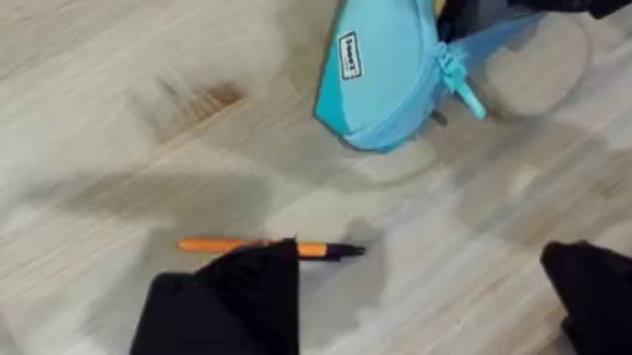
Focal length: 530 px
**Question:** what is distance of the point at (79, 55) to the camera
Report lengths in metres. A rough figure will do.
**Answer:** I'd say 0.39 metres.

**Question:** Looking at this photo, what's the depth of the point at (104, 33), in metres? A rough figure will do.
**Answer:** Around 0.39 metres.

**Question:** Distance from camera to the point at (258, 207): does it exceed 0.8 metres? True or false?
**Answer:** false

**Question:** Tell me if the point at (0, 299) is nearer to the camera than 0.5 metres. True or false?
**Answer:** true

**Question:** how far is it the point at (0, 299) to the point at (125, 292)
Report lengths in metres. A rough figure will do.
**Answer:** About 0.08 metres.

